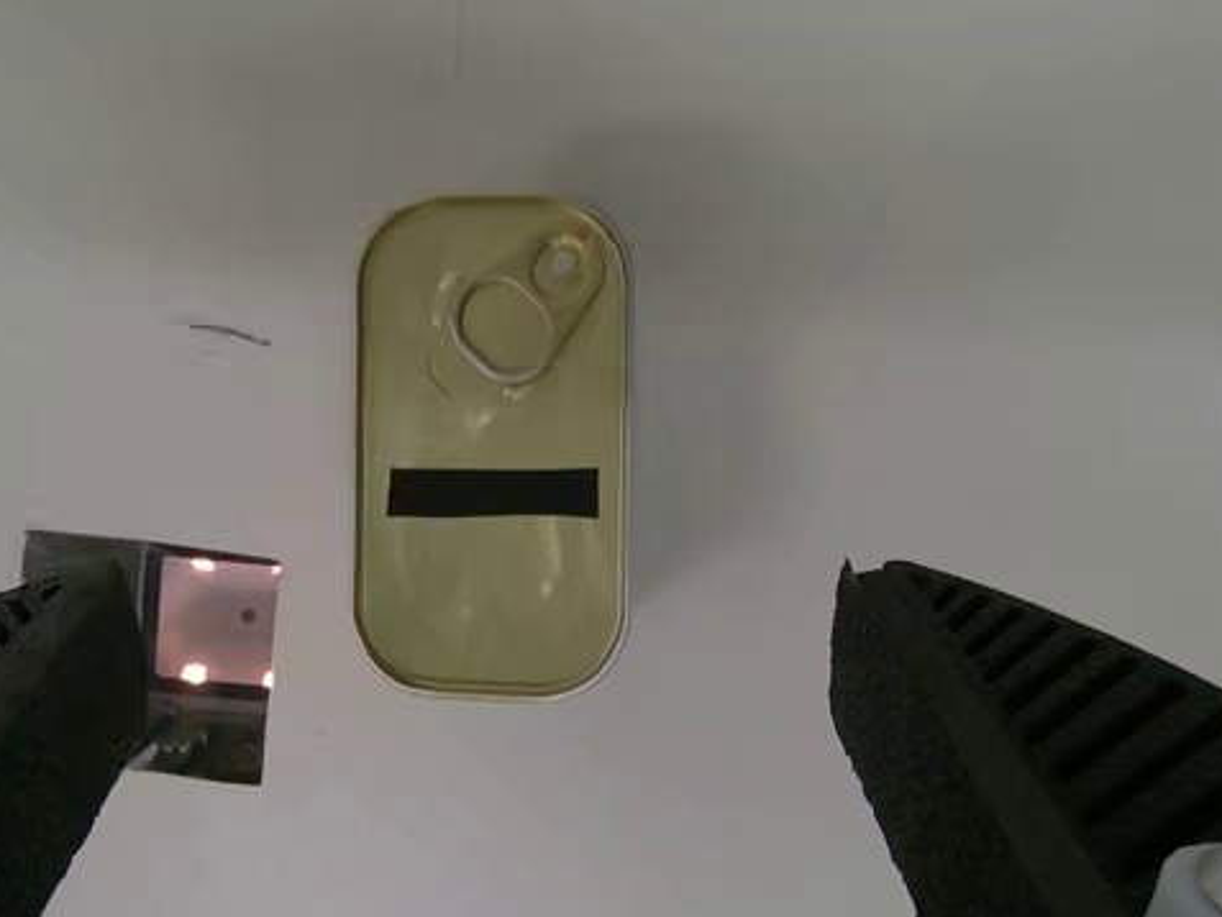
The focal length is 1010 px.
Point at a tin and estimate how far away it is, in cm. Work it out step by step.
Pixel: (495, 441)
Edges: (490, 198), (490, 695)
Size in pixels = 695 − 198 = 497 px
Physical size ≈ 10.0 cm
Depth = focal length × physical size / size in pixels = 1010 × 10.0 / 497 = 20.3 cm
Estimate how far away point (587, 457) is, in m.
0.20
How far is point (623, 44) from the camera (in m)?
0.25
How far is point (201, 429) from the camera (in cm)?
26.0
